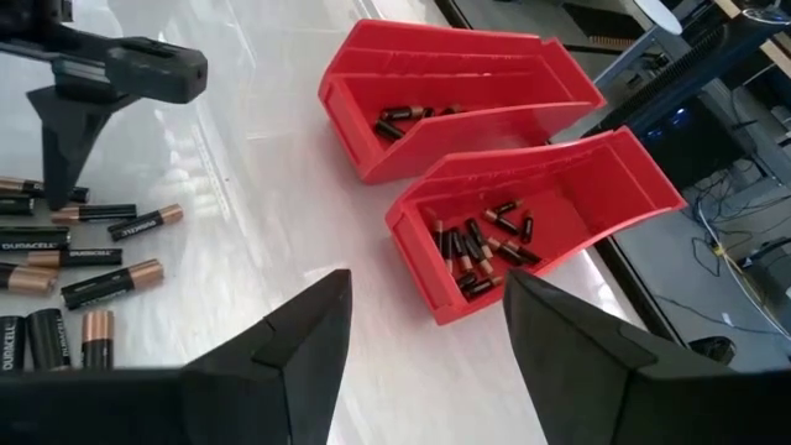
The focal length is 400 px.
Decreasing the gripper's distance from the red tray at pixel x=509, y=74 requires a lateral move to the right.
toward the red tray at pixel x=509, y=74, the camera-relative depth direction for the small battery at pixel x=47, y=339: farther
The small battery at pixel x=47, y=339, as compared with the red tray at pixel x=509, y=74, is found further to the left in the image.
